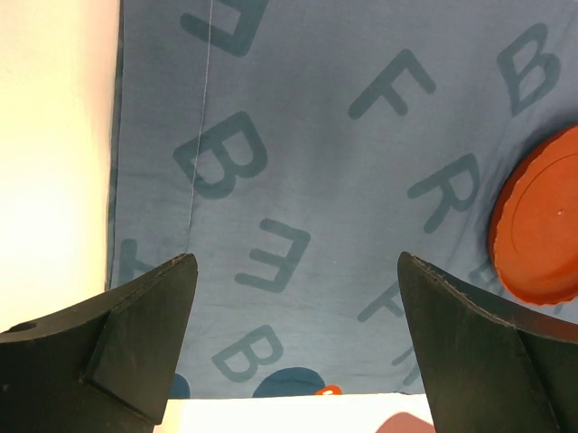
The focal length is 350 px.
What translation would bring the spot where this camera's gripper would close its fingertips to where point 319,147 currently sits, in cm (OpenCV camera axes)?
(1.7, -6.7, 9.5)

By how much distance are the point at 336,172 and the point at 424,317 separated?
152 millimetres

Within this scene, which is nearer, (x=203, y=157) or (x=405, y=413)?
(x=203, y=157)

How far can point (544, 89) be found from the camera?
263mm

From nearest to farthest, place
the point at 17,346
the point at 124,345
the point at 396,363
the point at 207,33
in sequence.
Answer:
1. the point at 17,346
2. the point at 124,345
3. the point at 207,33
4. the point at 396,363

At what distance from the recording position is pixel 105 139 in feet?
0.70

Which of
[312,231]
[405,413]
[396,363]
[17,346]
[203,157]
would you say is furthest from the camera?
[405,413]

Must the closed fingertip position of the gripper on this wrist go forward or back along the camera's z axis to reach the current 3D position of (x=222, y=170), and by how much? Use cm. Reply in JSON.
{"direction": "forward", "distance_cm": 8.7}

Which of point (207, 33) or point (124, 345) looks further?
point (207, 33)

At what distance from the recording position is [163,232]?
245 millimetres

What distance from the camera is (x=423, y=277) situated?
0.12 metres

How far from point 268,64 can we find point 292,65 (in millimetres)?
15

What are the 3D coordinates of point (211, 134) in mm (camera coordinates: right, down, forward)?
(-52, -53, 226)

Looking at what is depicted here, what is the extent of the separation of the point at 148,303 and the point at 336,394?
296 mm

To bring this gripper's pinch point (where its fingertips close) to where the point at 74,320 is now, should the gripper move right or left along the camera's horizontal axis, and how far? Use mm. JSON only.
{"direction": "left", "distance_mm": 51}

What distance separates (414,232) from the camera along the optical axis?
11.30 inches

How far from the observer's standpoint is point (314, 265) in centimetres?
28.2

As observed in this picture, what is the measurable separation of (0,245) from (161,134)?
0.421ft

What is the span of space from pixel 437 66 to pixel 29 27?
0.24 metres

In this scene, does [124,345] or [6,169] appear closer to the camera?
[124,345]

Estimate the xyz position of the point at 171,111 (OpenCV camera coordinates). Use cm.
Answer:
(-7.5, -6.5, 21.5)

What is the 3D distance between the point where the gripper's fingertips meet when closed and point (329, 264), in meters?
0.14

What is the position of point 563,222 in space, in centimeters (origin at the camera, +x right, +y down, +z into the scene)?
(24.7, 0.5, 31.9)

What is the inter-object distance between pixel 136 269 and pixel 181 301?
0.455 ft

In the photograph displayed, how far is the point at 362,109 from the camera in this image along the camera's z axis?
24.0 centimetres

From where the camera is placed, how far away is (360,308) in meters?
0.31

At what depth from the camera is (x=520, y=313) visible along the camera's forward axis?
83 millimetres
